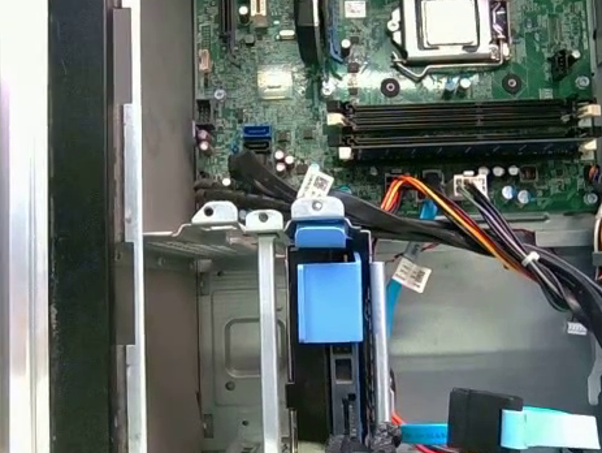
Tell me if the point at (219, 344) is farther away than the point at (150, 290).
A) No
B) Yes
B
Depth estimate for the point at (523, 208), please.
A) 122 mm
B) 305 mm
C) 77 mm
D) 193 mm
B
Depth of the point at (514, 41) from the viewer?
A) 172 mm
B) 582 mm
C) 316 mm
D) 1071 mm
C
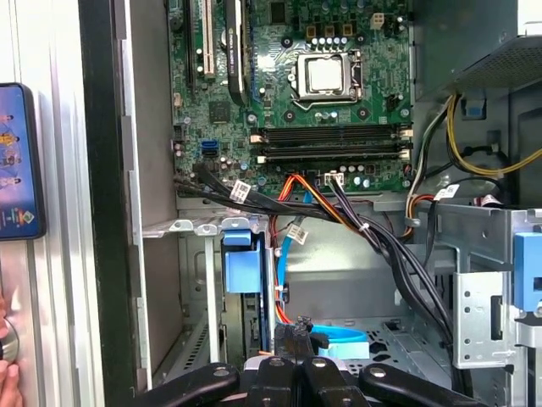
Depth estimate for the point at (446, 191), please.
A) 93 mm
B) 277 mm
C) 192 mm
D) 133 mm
B
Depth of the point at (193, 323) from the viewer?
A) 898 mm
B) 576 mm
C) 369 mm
C
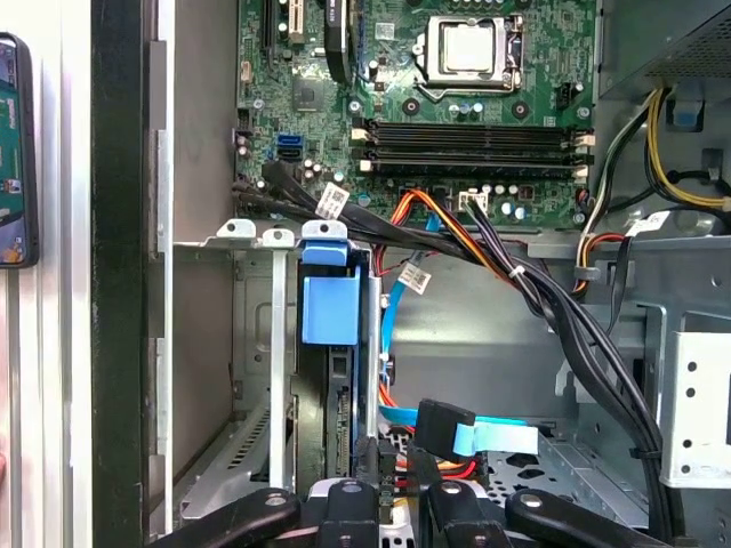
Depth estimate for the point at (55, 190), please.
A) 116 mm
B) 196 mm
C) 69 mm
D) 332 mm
D
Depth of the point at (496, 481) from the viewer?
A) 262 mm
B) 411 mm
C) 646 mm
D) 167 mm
A
